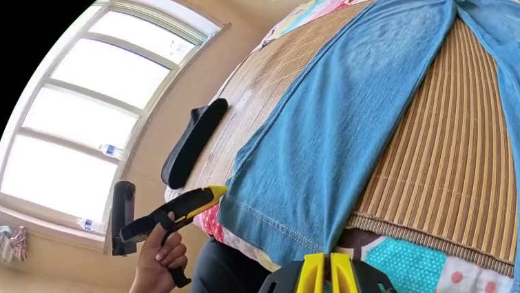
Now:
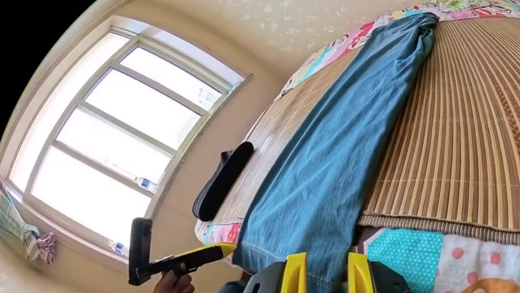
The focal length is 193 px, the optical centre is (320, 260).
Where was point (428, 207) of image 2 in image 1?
[434, 222]
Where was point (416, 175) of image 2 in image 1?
[425, 179]
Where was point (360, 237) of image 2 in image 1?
[356, 240]
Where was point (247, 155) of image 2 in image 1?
[221, 113]
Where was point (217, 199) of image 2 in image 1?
[188, 163]
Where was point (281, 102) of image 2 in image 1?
[261, 53]
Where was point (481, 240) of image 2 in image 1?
[481, 267]
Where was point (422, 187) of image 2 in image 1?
[431, 195]
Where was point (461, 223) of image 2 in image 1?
[465, 247]
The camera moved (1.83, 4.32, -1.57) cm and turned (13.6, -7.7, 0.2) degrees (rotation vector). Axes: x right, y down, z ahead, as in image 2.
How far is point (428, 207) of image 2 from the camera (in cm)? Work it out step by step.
In image 1: (434, 222)
Lens distortion: too large to triangulate
Depth by eye: about 13.8 cm
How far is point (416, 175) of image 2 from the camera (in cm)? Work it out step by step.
In image 1: (425, 179)
Lens distortion: too large to triangulate
Depth by eye: about 15.6 cm
